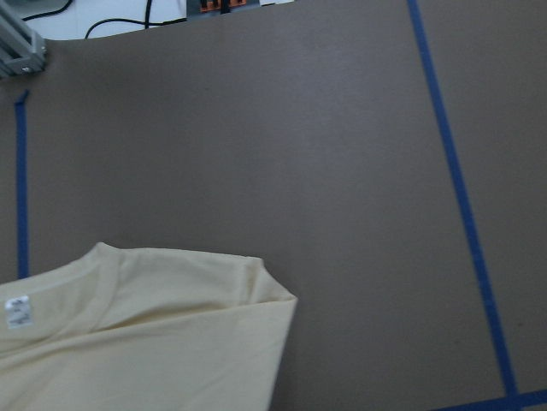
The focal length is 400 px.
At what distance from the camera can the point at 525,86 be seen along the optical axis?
0.371 meters

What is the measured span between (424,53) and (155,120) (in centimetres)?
26.8

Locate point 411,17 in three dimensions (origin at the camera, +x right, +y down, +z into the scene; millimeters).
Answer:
(136, -186, 393)

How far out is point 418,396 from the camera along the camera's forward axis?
0.318 m

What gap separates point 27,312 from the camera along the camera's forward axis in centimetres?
34.6

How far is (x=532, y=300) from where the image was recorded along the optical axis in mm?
330

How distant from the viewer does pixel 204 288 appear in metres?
0.344

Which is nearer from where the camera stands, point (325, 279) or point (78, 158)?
point (325, 279)

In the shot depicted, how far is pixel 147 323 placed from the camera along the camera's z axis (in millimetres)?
340

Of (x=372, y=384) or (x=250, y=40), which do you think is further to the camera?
(x=250, y=40)

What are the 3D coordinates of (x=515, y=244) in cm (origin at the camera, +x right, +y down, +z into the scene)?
(20.8, 3.5, 34.0)

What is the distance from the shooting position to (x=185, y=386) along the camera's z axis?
32.7 centimetres

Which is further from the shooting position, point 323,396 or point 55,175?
point 55,175

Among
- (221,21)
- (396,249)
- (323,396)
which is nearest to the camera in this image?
(323,396)

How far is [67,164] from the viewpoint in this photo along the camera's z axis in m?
0.376

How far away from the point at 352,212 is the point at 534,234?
0.515ft

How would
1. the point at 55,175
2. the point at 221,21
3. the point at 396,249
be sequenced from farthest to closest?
the point at 221,21, the point at 55,175, the point at 396,249

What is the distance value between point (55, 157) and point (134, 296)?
6.15 inches

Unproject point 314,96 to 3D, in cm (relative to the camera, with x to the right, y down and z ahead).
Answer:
(3.8, -10.3, 37.9)

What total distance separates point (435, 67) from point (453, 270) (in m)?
0.192

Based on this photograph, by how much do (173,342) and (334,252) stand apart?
158mm

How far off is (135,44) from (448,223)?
0.347m

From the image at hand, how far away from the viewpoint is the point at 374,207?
0.353m
